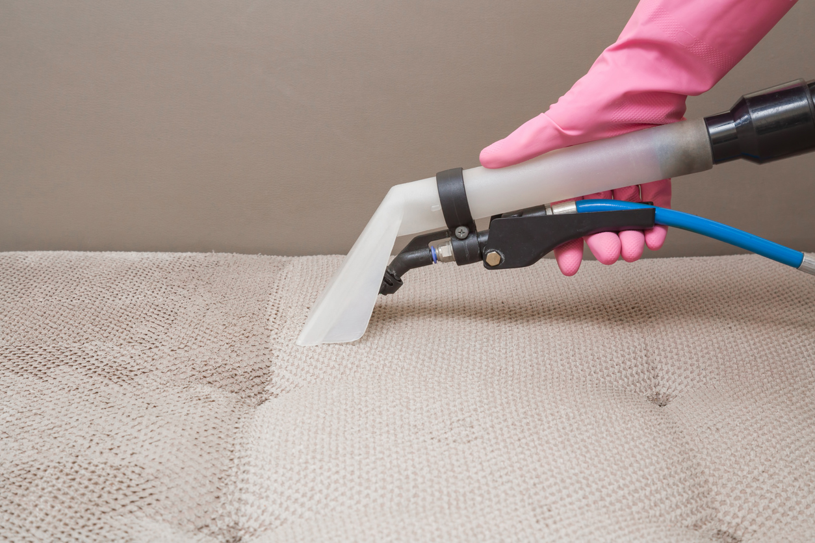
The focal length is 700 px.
**Question:** Depth reading at the blue hose seen at (703, 228)? In millimeters, please. Roughly is fine.
**Answer:** About 505 mm from the camera.

**Question:** How far into the scene is the spot at pixel (142, 59), counting from the camera? In millimeters, please. Roughly is fine.
**Answer:** It's roughly 701 mm from the lens.

**Question:** What is the distance between the camera and the spot at pixel (149, 368)? In millimeters, please. Roughly is fine.
**Answer:** 535 mm.

**Question:** Please report the distance between the lens and the spot at pixel (91, 94). In millimeters, please. Roughly is fine.
**Answer:** Its depth is about 718 mm.

